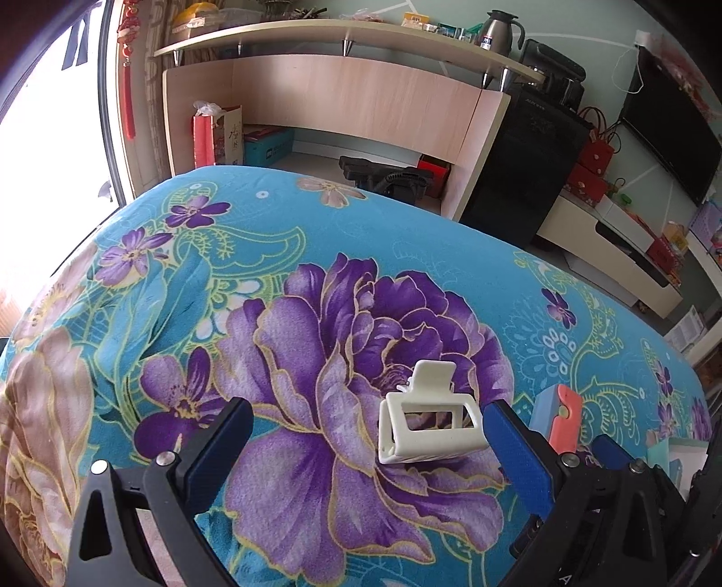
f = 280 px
Out of point (420, 300) and point (586, 265), which one is the farther away?

Point (586, 265)

Tell me the distance from the viewpoint to point (356, 337). I need it in inches.

6.8 in

how far away is point (261, 301) from the camera in this shot
I need it in inches.

6.8 in

How far is point (164, 191) from where the picture was taken? I need it in inches.

9.3 in

